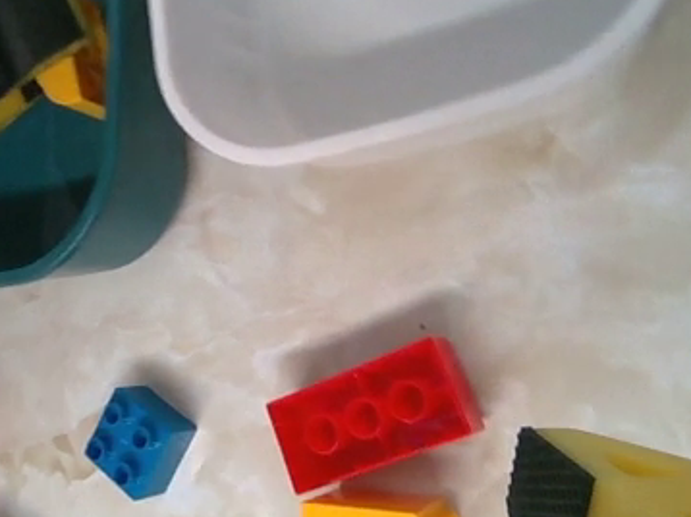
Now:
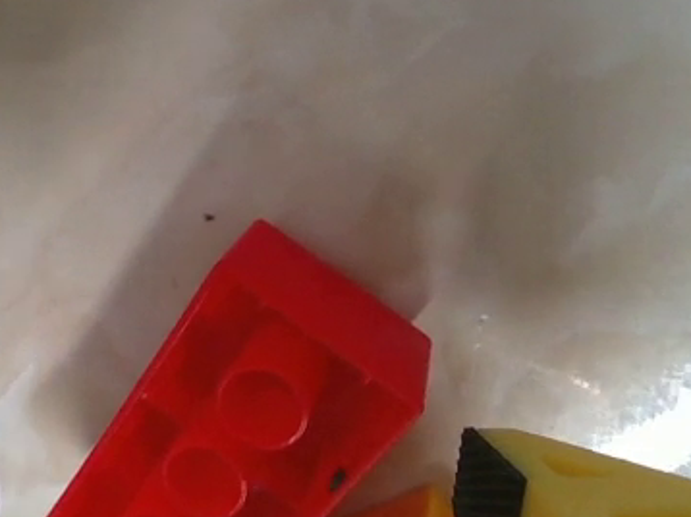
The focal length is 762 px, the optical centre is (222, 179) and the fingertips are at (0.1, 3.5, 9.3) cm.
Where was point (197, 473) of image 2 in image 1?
[361, 414]
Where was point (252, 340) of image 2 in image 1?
[420, 374]
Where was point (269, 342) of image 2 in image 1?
[425, 380]
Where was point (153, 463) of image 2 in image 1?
[344, 401]
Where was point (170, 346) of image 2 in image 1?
[379, 361]
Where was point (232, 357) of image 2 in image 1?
[407, 377]
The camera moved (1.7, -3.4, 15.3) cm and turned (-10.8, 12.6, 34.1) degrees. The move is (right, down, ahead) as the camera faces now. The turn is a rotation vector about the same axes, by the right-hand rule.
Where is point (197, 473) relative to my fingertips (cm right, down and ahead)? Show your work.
In image 1: (361, 414)
Lens distortion: small
Corrected for the turn = (361, 414) rotated by (10.8, -12.6, -34.1) degrees = (260, 203)
Parallax in y = 203 - 473 = -270 px
Pixels from centre = 203 - 179 = 24 px
Depth = (focal length × move down - pixels from centre × move ahead) / parallax = (762 × (-3.4) - 24 × 15.3) / (-270) = (-2590.8 - 367.2) / (-270) = -2958 / (-270) = 11.0 cm
Right of the camera = (x - centre x) × depth / focal length = (197 - 222) × 11.0 / 762 = -0.4 cm
Down from the camera = (y - centre y) × depth / focal length = (473 - 179) × 11.0 / 762 = 4.2 cm
Offset = (right, down, depth) - fingertips = (-0.4, 4.2, 11.0) - (0.1, 3.5, 9.3) = (-0.5, 0.7, 1.7) cm
Between the fingers? maybe
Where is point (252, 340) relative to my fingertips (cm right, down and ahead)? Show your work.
In image 1: (420, 374)
Lens distortion: small
Corrected for the turn = (420, 374) rotated by (10.8, -12.6, -34.1) degrees = (285, 141)
Parallax in y = 141 - 340 = -199 px
Pixels from centre = 141 - 179 = -38 px
Depth = (focal length × move down - pixels from centre × move ahead) / parallax = (762 × (-3.4) - (-38) × 15.3) / (-199) = (-2590.8 - (-581.4)) / (-199) = -2009.4 / (-199) = 10.1 cm
Right of the camera = (x - centre x) × depth / focal length = (252 - 222) × 10.1 / 762 = 0.4 cm
Down from the camera = (y - centre y) × depth / focal length = (340 - 179) × 10.1 / 762 = 2.1 cm
Offset = (right, down, depth) - fingertips = (0.4, 2.1, 10.1) - (0.1, 3.5, 9.3) = (0.3, -1.4, 0.8) cm
Between the fingers? maybe
